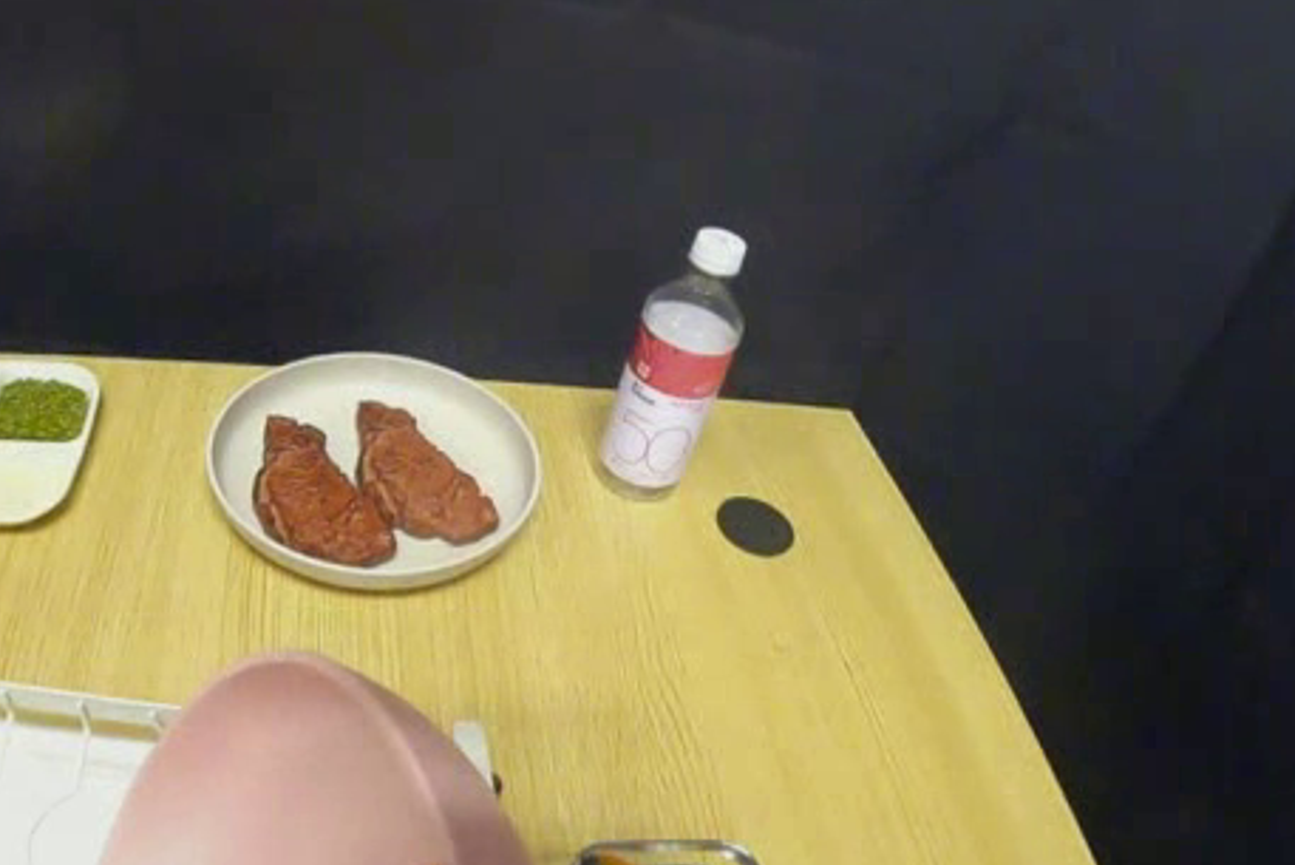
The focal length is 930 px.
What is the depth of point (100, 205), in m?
0.552
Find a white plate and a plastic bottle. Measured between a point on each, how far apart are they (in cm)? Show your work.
White plate: pixel (315, 387), depth ~ 56.0 cm
Plastic bottle: pixel (692, 321), depth ~ 48.2 cm
Gap across the image ~ 22.0 cm
Depth gap = 56.0 - 48.2 = 7.8 cm
Straight-line distance = sqrt(gap across the image**2 + depth gap**2) = sqrt(22.0**2 + 7.8**2) = 23.3 cm
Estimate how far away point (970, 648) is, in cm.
50.4
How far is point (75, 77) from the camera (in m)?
0.481
